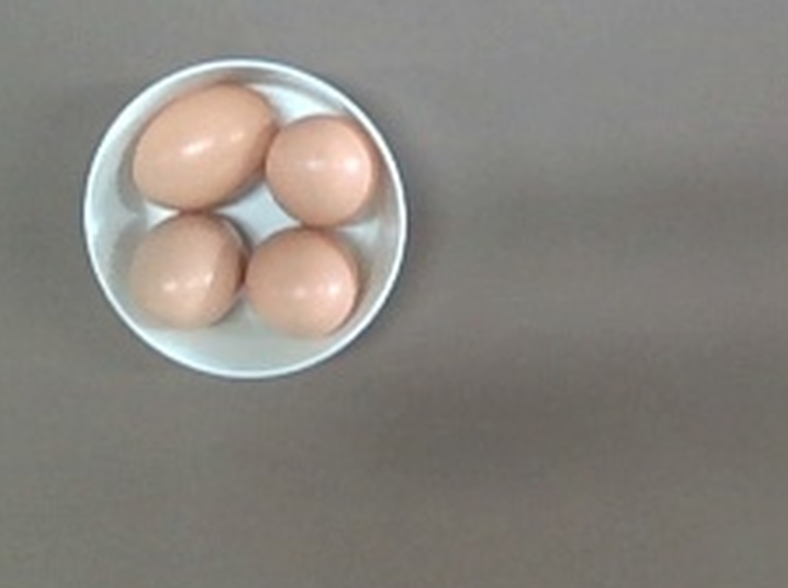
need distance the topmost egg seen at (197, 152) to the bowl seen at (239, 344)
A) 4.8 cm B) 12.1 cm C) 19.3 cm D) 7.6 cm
D
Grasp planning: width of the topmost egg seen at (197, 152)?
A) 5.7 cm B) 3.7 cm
A
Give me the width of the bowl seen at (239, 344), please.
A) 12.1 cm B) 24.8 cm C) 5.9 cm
A
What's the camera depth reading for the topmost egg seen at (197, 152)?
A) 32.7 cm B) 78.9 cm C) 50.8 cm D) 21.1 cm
C
